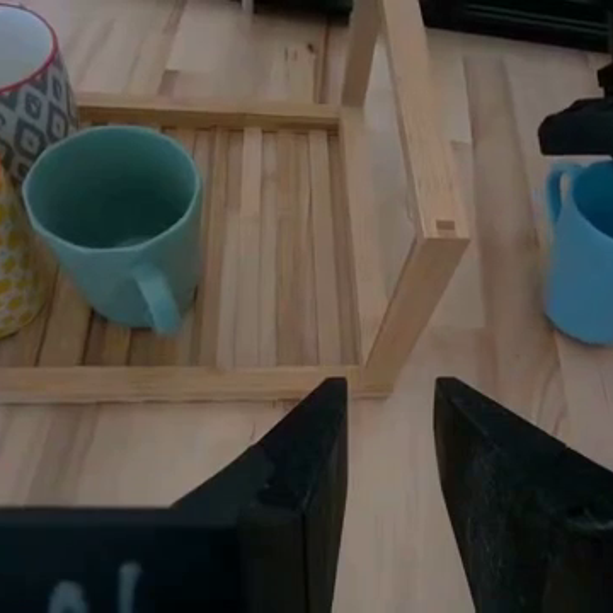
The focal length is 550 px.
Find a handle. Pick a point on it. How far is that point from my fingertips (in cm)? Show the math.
Where the fingertips would meet: pixel (400, 409), depth ≈ 11.0 cm
Handle: pixel (150, 280), depth ≈ 28.1 cm
Forward = object depth − fingertip depth = 28.1 − 11.0 = 17.1 cm
Right of the fingertips ≈ -11.1 cm
Down from the fingertips ≈ -3.6 cm
Total distance = √(forward² + right² + down²) = √(17.1² + (-11.1)² + (-3.6)²) = 20.7 cm
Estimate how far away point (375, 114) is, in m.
0.493
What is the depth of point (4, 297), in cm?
30.9
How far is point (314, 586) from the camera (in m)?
0.065
